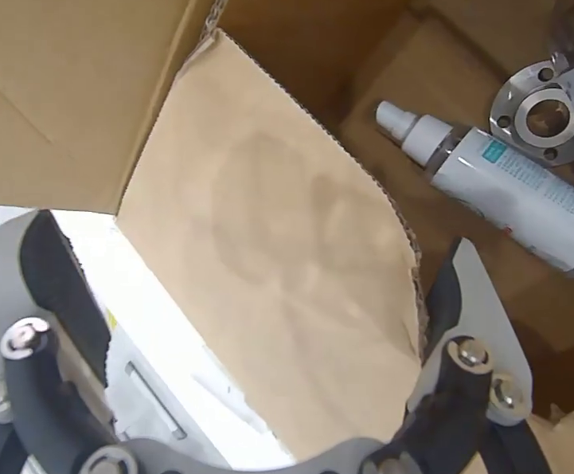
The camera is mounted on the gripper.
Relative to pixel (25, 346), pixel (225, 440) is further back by 452 mm.
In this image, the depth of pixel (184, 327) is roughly 492 mm.
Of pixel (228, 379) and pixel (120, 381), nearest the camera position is pixel (228, 379).
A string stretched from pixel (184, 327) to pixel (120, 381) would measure 1935 mm.
